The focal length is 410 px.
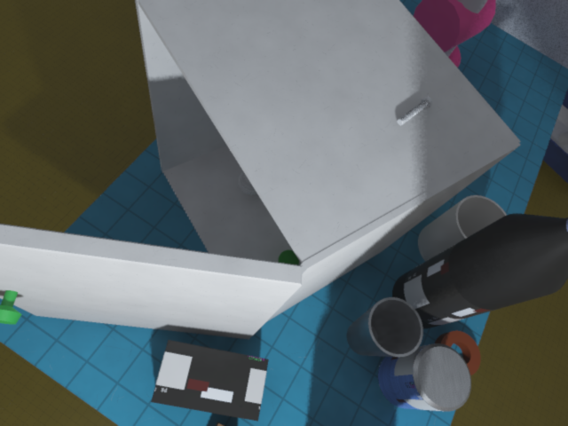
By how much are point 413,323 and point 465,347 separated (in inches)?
5.84

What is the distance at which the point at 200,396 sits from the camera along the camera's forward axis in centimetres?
45.1

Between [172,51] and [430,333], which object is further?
[430,333]

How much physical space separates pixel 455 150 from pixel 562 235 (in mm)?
125

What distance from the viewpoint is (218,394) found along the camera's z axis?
455mm

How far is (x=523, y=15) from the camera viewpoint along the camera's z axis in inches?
35.06

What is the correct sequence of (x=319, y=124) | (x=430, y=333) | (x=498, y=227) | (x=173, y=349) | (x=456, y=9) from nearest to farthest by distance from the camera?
(x=319, y=124)
(x=498, y=227)
(x=173, y=349)
(x=430, y=333)
(x=456, y=9)

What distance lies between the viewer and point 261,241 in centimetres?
61.0

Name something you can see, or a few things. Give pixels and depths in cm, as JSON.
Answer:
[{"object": "ball", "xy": [288, 257], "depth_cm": 57.6}, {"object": "can", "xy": [426, 379], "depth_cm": 47.1}, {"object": "box", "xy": [210, 381], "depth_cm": 45.9}, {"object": "cup", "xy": [387, 329], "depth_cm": 56.5}]

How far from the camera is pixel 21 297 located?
0.408 m

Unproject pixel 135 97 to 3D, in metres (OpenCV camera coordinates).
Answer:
(-0.614, -0.478, 1.691)

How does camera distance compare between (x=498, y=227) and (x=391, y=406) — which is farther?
(x=391, y=406)

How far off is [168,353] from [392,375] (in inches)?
11.05

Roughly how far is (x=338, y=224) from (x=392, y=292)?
362 millimetres

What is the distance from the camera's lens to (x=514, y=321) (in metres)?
1.617

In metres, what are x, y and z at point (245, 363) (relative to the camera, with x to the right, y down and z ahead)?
(-0.045, 0.174, 0.473)

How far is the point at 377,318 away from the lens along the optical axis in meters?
0.568

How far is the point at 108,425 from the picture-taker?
1219 millimetres
